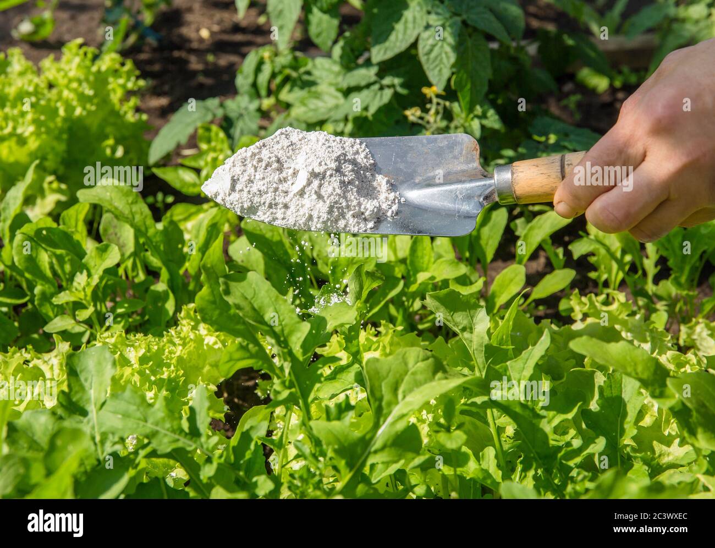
Could you check which is nearer to the camera, the green leaf at pixel <91, 388> or the garden trowel at pixel <457, 181>?
the green leaf
open gripper how much for the powder pile on trowel at pixel <304, 183> in centimetres?
Best guess: 5.5 centimetres.
Before I pick it up, is the wooden handle wider than 4 centimetres? Yes or no?
No.
How far back from the lens is the powder pile on trowel at pixel <304, 183> in centimetres?
Maybe 59.0 centimetres.
The plant stem at pixel <498, 443> width in centimetres?
roughly 0.3 centimetres
How long would a straight line from the powder pile on trowel at pixel <304, 183> to the wooden handle at pixel <541, 176> be in centimetres?
The distance is about 13.0 centimetres.
What is the true length of the powder pile on trowel at pixel <304, 183>, not its size in pixels in centimetres?
10.7 centimetres or so.
